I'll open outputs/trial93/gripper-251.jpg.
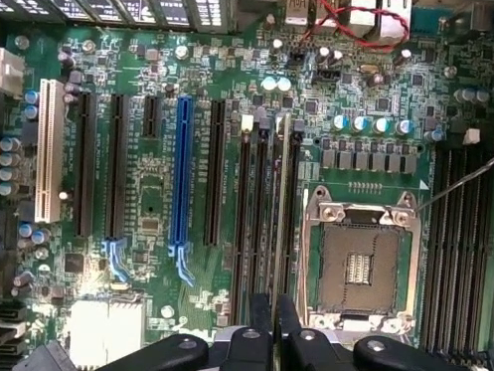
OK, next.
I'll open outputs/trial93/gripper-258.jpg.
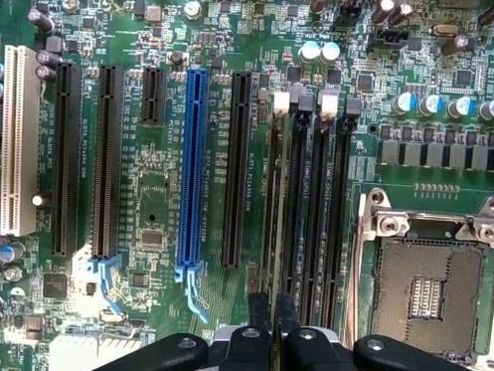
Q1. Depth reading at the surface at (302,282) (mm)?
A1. 187

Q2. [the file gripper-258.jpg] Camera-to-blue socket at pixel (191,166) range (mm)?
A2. 179

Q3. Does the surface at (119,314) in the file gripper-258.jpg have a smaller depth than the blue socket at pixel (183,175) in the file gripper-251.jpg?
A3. Yes.

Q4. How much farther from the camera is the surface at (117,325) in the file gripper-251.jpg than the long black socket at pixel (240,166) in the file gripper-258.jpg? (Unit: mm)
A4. 55

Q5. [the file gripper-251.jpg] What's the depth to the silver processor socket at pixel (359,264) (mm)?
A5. 250

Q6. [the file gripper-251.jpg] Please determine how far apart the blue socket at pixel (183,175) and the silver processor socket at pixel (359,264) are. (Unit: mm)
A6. 125

